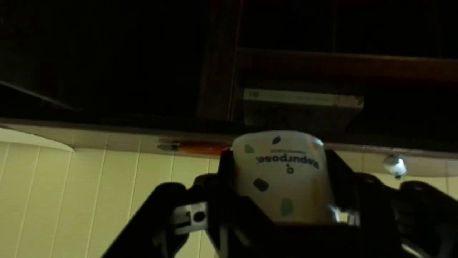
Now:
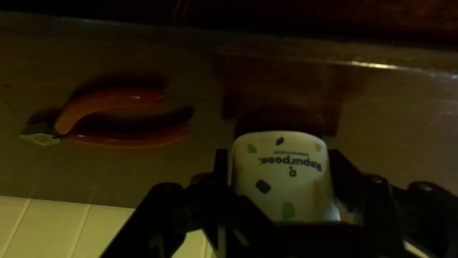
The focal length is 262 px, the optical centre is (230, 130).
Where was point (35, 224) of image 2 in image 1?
[144, 172]
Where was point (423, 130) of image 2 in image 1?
hidden
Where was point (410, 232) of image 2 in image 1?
on the gripper
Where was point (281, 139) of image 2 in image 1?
moved
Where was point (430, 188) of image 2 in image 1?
on the gripper
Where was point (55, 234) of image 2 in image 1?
[156, 177]
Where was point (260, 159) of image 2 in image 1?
moved
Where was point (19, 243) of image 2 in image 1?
[139, 182]
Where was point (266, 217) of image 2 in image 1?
on the gripper
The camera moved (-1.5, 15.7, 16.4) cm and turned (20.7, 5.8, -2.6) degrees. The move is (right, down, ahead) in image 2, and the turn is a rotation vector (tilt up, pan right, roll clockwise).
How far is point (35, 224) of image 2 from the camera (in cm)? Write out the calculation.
In image 1: (144, 172)
Lens distortion: small
Without the rotation = (144, 172) rotated by (-20.7, -5.8, 2.6) degrees = (94, 279)
Shift in x = 94 − 35 = 59 px
Pixels from centre = 94 − 230 = -136 px
Depth = (focal length × move right − pixels from centre × move ahead) / shift = (262 × (-1.5) − (-136) × 16.4) / 59 = (-393 − (-2230.4)) / 59 = 1837.4 / 59 = 31.1 cm
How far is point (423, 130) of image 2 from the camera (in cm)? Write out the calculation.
In image 1: hidden, so can't triangulate
Estimated depth ≈ 14.7 cm
